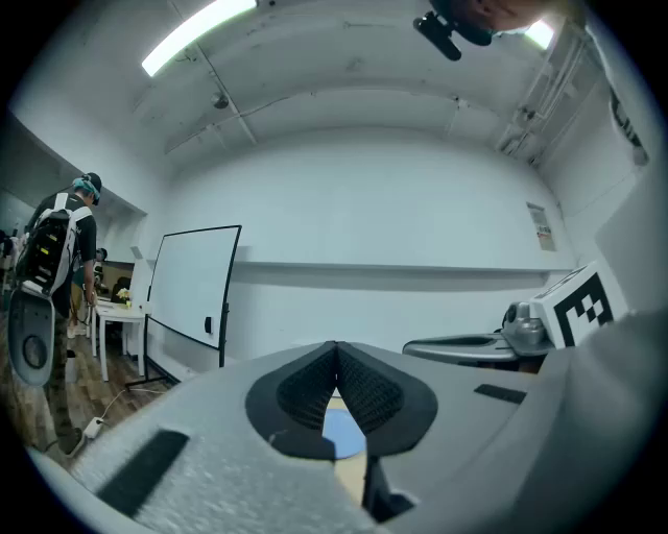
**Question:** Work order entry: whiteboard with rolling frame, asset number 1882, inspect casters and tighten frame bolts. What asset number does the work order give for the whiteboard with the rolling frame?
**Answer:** The work order gives the asset number as 1882.

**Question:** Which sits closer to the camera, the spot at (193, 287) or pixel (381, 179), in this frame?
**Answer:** spot at (193, 287)

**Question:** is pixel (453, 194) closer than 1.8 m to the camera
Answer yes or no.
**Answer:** yes

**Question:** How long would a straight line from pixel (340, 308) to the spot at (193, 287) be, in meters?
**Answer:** 1.142

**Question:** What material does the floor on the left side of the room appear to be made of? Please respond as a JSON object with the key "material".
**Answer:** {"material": "wood"}

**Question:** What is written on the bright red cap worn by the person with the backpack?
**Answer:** The cap worn by the person with the backpack is not bright red but dark in colour.

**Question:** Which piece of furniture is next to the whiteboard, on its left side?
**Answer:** A white table is next to the whiteboard, on its left side.

